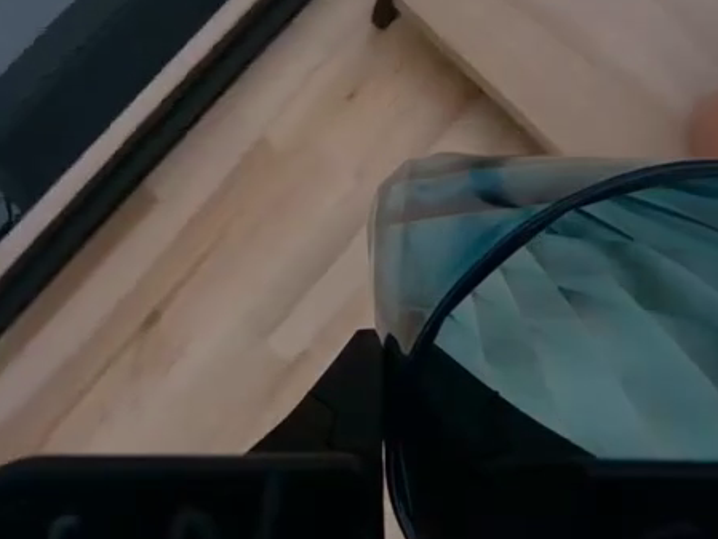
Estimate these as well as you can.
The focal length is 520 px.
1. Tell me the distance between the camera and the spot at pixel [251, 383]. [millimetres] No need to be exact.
345 mm
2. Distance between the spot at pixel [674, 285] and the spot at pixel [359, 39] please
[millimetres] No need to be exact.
288 mm
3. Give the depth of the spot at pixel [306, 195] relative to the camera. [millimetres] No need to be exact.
352 mm
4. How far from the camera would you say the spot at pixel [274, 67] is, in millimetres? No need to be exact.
351 mm
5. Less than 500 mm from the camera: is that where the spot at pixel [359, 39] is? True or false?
true
